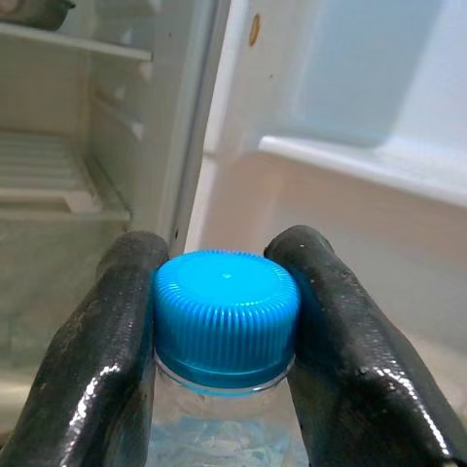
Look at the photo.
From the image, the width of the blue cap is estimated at 0.025 m.
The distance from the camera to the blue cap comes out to 0.066 m.
